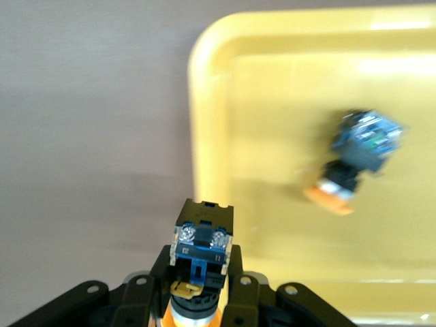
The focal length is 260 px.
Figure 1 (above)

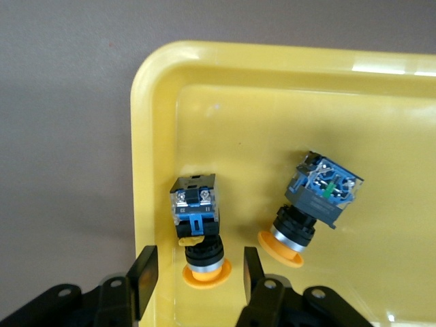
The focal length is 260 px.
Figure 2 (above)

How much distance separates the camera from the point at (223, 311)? 0.239 metres or so.
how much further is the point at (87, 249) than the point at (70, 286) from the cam The point at (87, 249) is farther by 0.112 metres.
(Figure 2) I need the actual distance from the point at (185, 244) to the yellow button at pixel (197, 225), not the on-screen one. It comes to 0.015 metres.
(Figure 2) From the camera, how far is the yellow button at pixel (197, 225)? 0.182 metres.
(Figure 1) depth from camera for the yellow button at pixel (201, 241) I'd say 0.127 metres.
